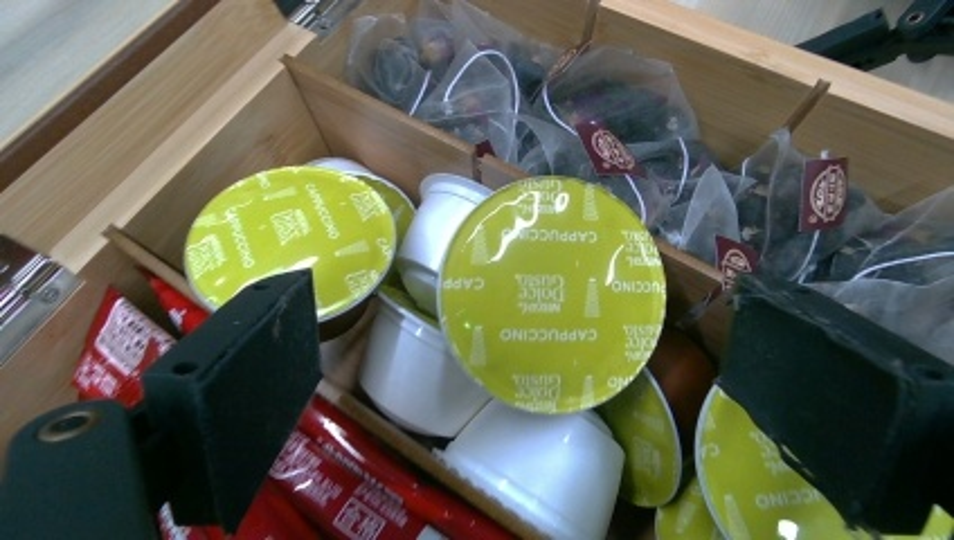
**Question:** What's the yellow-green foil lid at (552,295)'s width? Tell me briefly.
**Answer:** The yellow-green foil lid at (552,295) is roughly 53 mm across.

